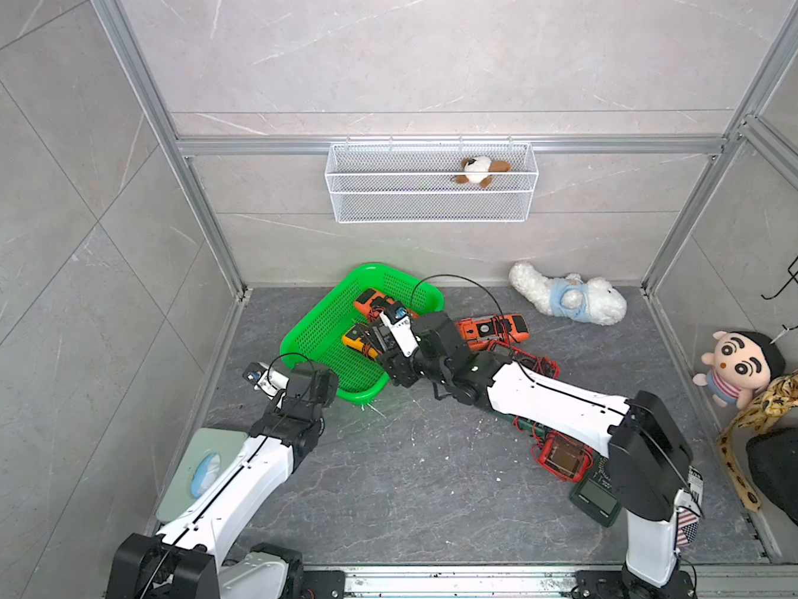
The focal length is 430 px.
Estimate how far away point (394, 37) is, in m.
0.786
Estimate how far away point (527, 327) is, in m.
1.101
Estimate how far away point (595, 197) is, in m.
1.051
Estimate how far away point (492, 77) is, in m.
0.837
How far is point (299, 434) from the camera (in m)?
0.599
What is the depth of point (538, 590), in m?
0.761
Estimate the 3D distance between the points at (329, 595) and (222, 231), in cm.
87.8
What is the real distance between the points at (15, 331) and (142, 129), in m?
0.472
